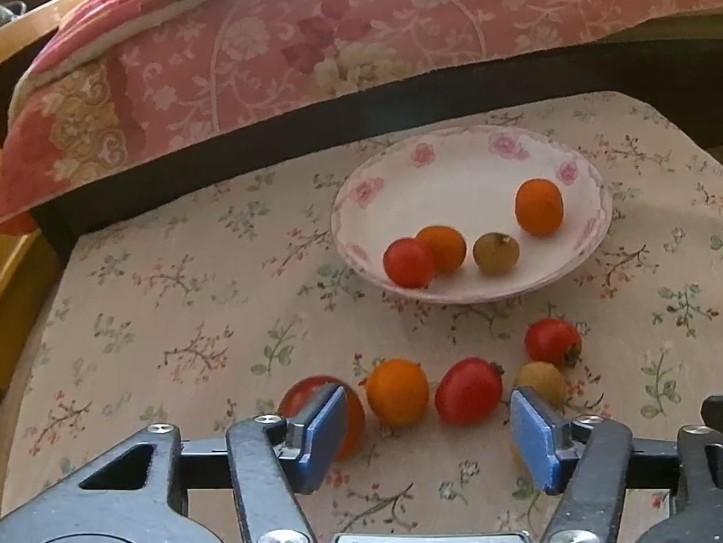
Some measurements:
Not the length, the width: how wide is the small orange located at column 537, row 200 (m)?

Approx. 0.031m

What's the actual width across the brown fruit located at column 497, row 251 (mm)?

Approx. 28mm

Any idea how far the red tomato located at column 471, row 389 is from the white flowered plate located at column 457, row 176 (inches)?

Approx. 7.6in

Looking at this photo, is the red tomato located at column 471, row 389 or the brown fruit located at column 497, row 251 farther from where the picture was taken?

The brown fruit

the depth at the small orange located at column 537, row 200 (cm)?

Approx. 30.2cm

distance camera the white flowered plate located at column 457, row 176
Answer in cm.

Approx. 37.4cm

